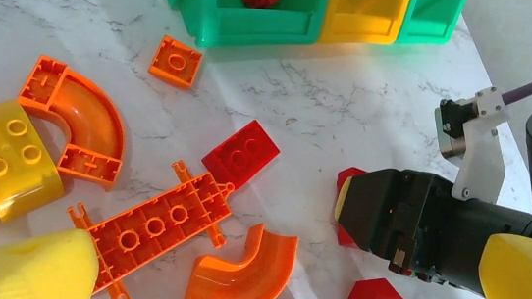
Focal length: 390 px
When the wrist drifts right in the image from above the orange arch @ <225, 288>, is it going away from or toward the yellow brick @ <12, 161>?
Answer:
away from
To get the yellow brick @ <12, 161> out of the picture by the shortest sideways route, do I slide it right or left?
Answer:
left
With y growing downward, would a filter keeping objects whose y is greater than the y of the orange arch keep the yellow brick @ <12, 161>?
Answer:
no
